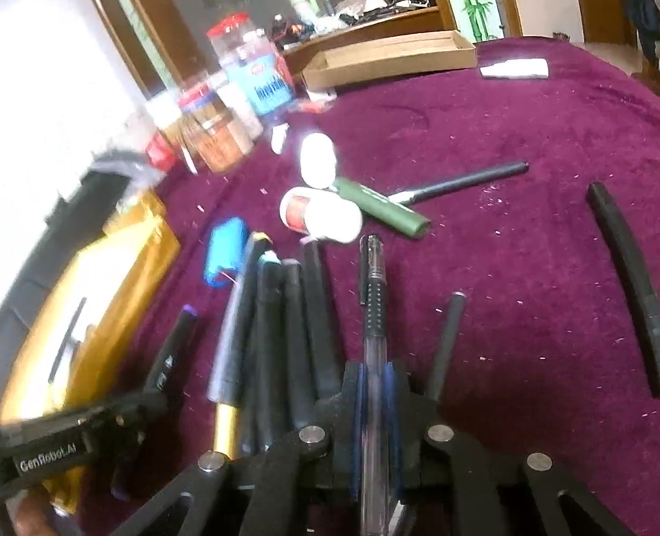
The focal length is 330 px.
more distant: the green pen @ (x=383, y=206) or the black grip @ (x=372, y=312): the green pen
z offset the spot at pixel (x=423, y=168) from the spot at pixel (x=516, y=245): 94 mm
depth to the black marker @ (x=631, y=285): 111 mm
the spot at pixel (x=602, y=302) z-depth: 122 mm
